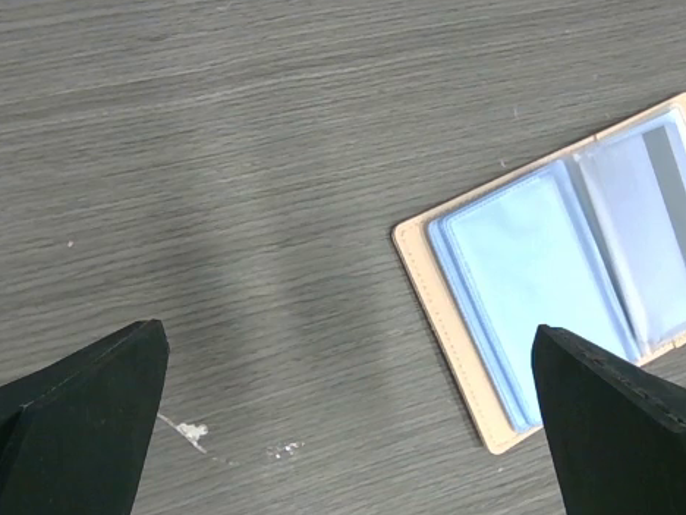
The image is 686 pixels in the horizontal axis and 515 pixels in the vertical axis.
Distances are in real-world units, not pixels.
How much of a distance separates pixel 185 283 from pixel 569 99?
0.598 ft

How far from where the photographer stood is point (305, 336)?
25.0cm

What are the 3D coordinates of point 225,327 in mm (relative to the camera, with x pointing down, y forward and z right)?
(27, 244, -45)

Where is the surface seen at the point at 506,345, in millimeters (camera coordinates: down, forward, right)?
(37, 262, 68)

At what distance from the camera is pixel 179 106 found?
241 mm

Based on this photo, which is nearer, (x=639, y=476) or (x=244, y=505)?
(x=639, y=476)

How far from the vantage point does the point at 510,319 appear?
0.262 m

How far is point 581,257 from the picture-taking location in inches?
10.60

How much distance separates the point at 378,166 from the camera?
0.845ft

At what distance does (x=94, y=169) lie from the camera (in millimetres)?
235

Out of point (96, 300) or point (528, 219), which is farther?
point (528, 219)

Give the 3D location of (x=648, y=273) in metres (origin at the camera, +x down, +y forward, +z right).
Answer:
(0.007, 0.277, 0.136)

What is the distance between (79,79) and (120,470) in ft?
0.532

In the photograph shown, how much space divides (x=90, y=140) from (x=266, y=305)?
0.089 metres

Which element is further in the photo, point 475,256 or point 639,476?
point 475,256

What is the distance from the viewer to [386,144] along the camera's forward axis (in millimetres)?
259

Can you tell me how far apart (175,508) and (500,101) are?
0.210 meters

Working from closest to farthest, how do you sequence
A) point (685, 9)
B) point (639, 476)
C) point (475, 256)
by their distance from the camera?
point (639, 476) → point (475, 256) → point (685, 9)

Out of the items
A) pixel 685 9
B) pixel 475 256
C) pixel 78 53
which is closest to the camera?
pixel 78 53

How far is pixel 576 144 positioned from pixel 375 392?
13.8cm

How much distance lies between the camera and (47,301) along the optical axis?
0.231 m

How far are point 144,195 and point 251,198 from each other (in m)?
0.040

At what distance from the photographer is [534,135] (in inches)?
10.76
